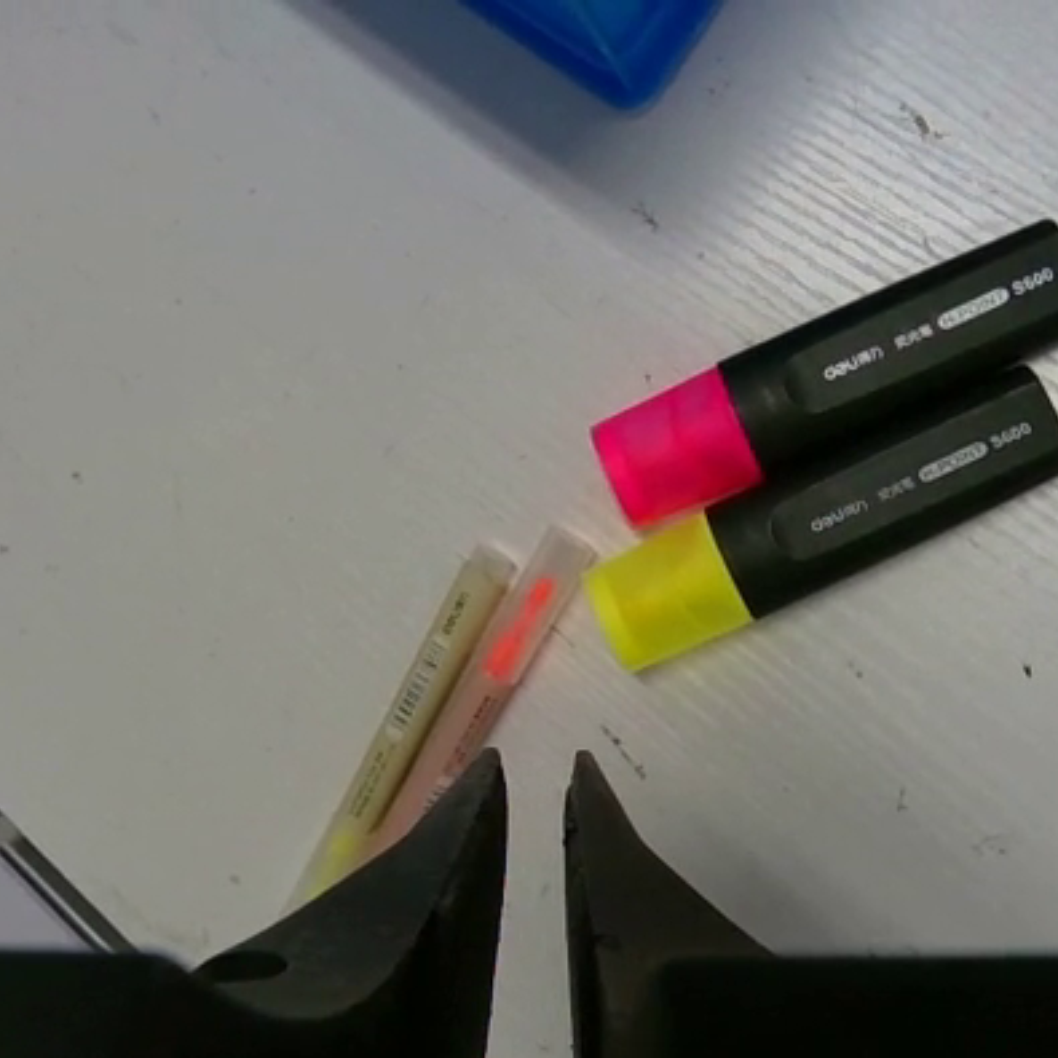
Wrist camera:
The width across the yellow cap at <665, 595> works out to 3.0 centimetres.
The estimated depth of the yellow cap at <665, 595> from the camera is 23.1 centimetres.
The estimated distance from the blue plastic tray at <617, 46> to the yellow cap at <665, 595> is 11.5 centimetres.
